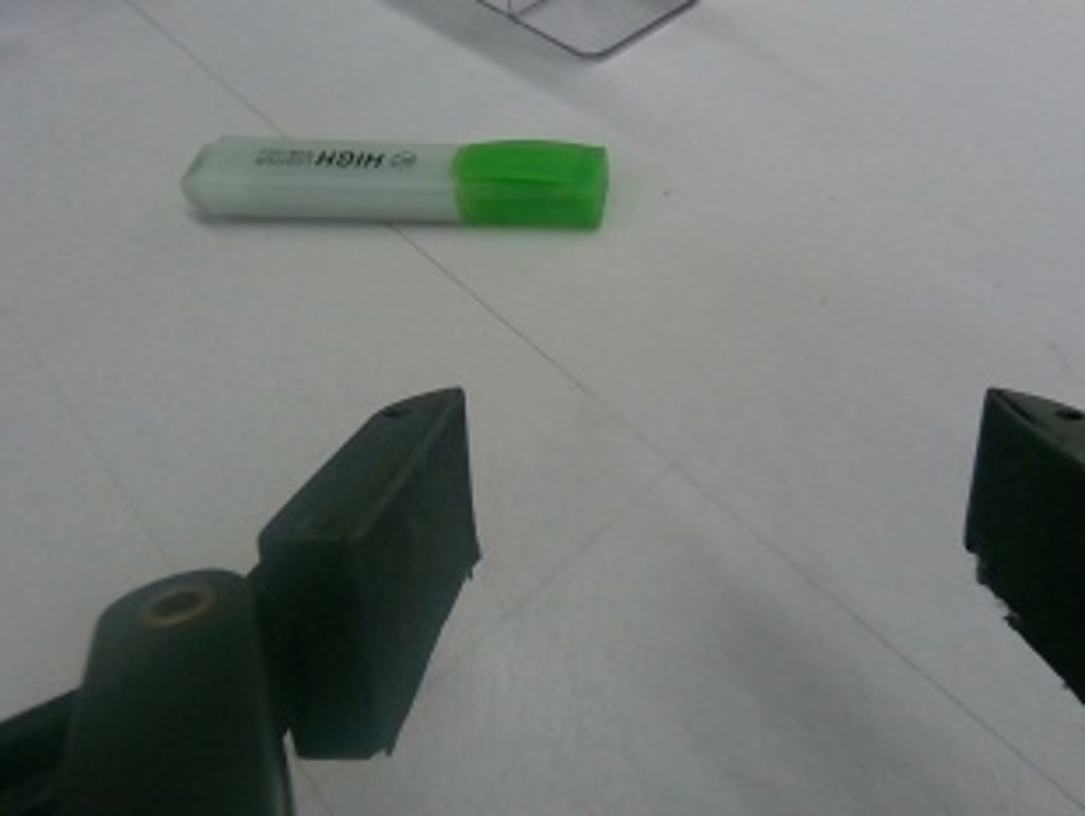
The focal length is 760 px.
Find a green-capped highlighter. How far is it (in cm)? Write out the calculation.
Position in the image: (491, 183)
Opposite edges: (183, 179), (607, 184)
Size in pixels = √((607 − 183)² + (184 − 179)²) = 424 px
True size ≈ 12.0 cm
Depth = focal length × true size / size in pixels = 760 × 12.0 / 424 = 21.5 cm
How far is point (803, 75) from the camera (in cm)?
25.1
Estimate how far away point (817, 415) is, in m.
0.177
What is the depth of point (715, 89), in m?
0.247
